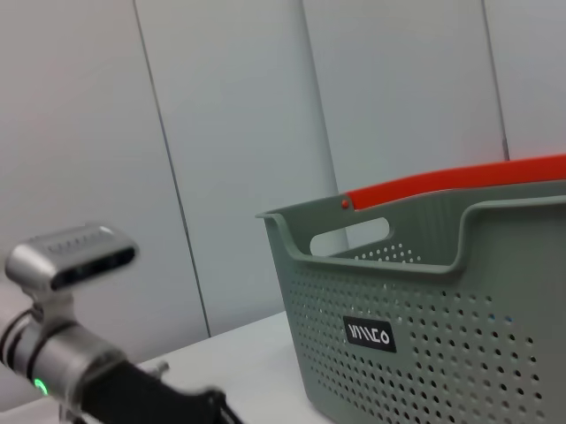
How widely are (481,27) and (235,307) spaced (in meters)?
0.56

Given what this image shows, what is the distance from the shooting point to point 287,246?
1.514 feet

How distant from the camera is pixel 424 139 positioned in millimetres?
695

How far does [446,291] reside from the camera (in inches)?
12.48

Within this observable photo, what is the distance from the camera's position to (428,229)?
2.039 feet

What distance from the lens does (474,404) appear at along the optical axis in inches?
12.59

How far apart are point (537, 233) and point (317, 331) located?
0.24m

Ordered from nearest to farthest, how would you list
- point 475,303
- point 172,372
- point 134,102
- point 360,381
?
point 475,303 → point 360,381 → point 172,372 → point 134,102

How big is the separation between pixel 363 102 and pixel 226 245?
317 mm

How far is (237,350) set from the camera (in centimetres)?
74.2

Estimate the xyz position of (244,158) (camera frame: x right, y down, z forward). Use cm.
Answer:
(-7.3, -9.5, 89.4)

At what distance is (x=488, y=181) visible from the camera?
1.881 ft

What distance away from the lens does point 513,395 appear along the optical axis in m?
0.30

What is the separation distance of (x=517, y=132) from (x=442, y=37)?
156 mm

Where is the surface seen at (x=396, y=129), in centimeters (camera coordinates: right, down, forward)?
(15.1, -12.0, 74.7)

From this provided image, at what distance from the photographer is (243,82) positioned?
0.89 metres

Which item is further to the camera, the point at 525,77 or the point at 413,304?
the point at 525,77

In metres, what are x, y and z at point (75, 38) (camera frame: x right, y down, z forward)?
(-0.308, -0.257, 0.783)

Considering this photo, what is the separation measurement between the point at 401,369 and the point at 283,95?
63.4 cm

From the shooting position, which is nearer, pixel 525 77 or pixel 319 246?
pixel 525 77

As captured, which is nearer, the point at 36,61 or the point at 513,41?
the point at 513,41

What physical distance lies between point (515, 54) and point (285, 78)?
44.3 centimetres

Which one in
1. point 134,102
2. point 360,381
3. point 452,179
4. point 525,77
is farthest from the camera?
point 134,102
